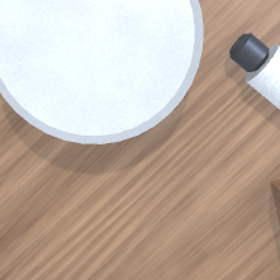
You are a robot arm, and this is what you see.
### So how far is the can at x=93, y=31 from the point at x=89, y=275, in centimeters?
~12 cm

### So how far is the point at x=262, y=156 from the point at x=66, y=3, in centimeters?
~11 cm

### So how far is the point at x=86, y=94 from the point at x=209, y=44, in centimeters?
~7 cm

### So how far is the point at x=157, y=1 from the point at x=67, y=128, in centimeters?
~6 cm

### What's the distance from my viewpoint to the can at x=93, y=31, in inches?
~7 in

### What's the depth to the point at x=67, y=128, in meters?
~0.19 m

